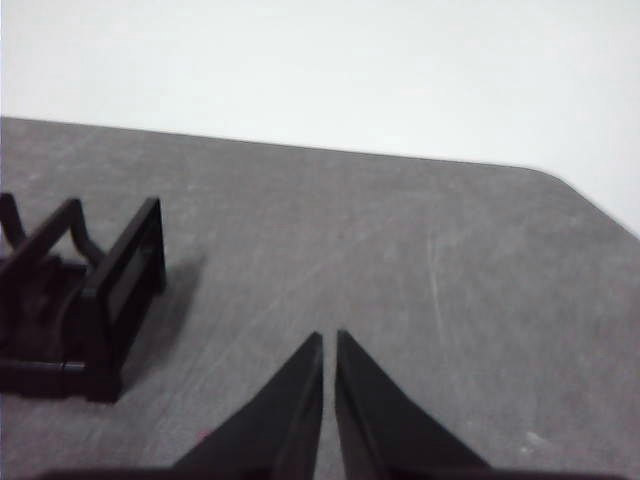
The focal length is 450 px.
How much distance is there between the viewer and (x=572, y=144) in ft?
2.416

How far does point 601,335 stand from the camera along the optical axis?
37.1 cm

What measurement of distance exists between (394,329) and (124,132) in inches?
20.92

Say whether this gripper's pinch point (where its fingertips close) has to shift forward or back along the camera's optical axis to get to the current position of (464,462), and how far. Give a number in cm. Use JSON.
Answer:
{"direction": "back", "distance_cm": 5.7}

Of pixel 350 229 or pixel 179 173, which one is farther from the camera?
pixel 179 173

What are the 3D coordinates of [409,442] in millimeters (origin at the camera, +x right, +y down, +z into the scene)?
(13, 32, 71)

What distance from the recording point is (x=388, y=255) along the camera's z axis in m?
0.445

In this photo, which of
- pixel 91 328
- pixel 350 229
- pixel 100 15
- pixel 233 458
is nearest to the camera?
pixel 233 458

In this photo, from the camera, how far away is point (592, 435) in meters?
0.279

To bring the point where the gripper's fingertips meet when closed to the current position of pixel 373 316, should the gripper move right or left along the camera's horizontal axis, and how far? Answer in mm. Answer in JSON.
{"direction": "right", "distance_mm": 35}

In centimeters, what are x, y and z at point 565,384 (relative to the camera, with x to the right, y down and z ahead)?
(16.5, 10.2, 31.6)

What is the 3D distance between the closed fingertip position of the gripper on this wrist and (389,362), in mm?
204

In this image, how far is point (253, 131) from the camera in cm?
71.1

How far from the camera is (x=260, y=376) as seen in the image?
29.0 centimetres

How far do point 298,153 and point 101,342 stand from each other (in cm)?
49.1

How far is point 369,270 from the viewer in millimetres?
417

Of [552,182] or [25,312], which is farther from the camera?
[552,182]

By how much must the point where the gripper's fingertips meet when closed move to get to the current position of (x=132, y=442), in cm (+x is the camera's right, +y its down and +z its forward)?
(-10.4, 7.8, 11.7)

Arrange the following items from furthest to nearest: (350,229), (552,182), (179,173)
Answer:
(552,182), (179,173), (350,229)

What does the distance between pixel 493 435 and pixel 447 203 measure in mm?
357

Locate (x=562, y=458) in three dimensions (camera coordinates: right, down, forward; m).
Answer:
(0.136, 0.127, 0.261)

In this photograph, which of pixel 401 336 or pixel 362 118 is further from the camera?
pixel 362 118

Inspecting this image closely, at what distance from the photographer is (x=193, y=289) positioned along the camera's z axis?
36.2cm

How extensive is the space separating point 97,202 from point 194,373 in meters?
0.271

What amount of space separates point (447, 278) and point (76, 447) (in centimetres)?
31.3

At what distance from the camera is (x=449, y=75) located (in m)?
0.681

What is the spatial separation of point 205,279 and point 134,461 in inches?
6.48
